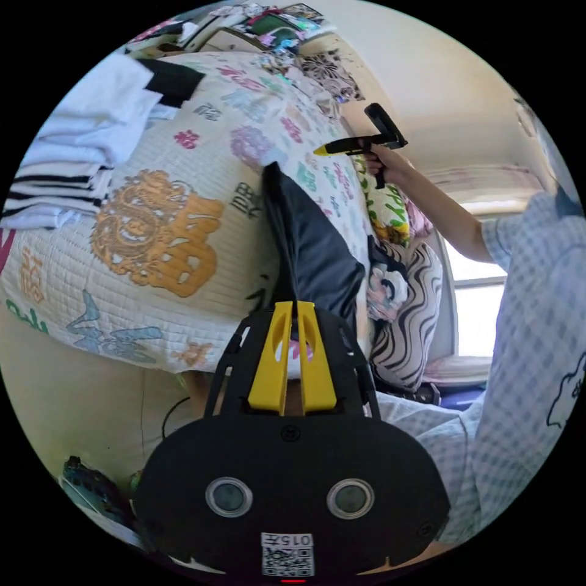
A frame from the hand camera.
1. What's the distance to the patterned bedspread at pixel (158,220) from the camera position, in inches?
The depth is 6.9 inches.
